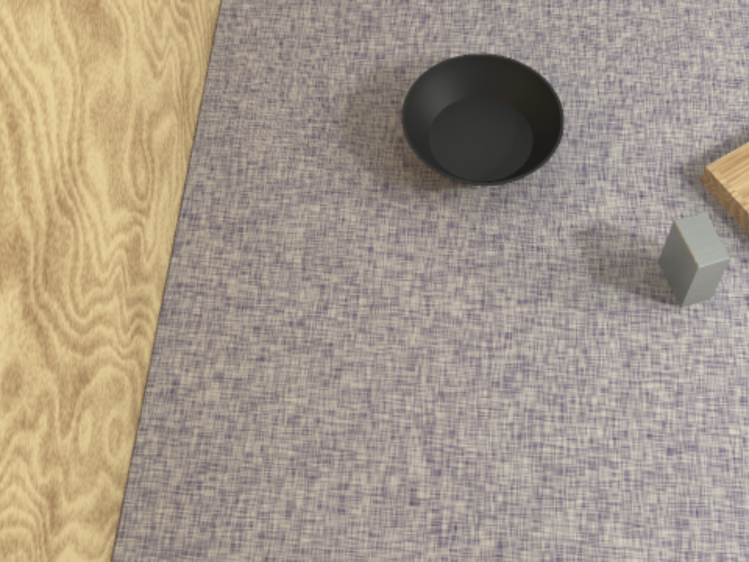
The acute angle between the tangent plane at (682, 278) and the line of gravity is 0°.
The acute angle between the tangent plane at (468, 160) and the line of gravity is 90°.
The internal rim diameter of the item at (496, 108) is 12 centimetres.
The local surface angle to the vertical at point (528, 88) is 35°.
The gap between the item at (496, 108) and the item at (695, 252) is 10 centimetres.
